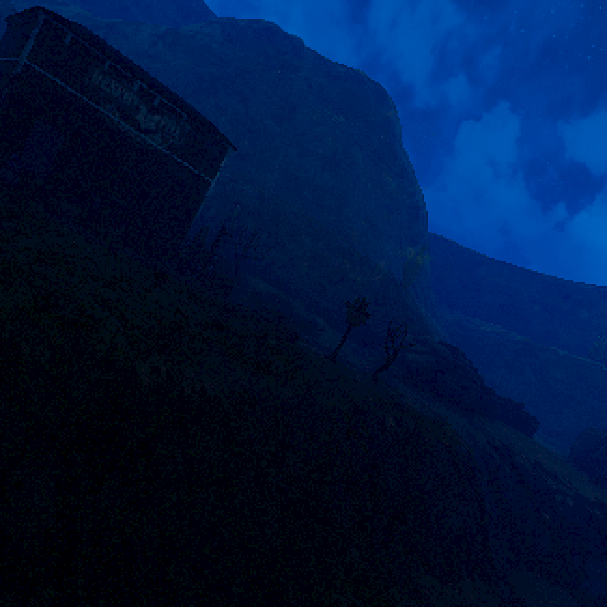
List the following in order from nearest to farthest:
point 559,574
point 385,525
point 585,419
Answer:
point 385,525
point 559,574
point 585,419

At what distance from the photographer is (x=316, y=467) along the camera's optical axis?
19.3m

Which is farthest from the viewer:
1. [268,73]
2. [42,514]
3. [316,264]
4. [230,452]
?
[268,73]

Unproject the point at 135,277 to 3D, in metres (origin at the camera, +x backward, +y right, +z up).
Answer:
(-22.45, -6.13, 0.85)

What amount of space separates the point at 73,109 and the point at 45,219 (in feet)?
25.8

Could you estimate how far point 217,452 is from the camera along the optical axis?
1695 centimetres

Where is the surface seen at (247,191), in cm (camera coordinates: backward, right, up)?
(-5285, -470, 921)

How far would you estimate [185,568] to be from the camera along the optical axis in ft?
49.2

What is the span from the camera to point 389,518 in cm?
2060

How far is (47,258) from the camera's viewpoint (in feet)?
65.9

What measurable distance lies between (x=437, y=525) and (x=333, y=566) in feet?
20.6

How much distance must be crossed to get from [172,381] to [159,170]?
55.5 feet

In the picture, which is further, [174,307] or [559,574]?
[559,574]

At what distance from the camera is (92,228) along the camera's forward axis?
2885 centimetres

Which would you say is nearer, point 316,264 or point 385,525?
point 385,525

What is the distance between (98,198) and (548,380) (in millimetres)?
58640

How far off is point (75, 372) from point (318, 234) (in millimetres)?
36460

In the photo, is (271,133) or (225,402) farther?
(271,133)

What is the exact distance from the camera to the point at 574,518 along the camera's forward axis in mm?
32437

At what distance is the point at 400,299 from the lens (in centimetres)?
5071

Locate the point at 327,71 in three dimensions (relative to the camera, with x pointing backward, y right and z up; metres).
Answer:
(-76.10, 3.02, 27.12)

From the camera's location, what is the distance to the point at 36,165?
35.8 meters

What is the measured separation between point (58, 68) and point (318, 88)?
49493mm
